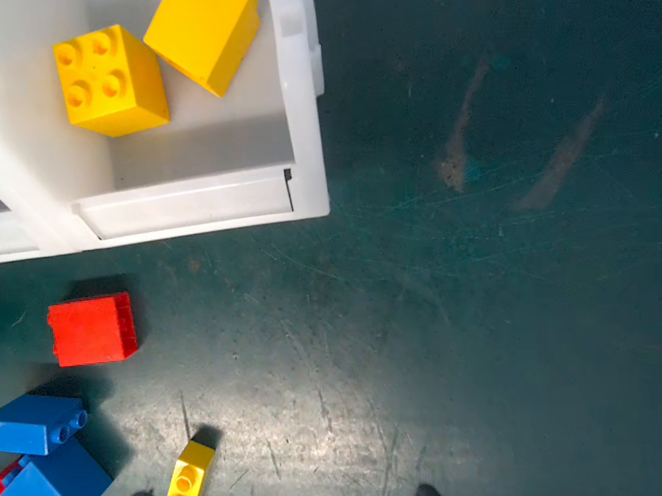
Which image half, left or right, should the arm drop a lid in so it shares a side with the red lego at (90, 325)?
left
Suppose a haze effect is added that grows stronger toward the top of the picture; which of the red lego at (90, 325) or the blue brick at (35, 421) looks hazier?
the red lego
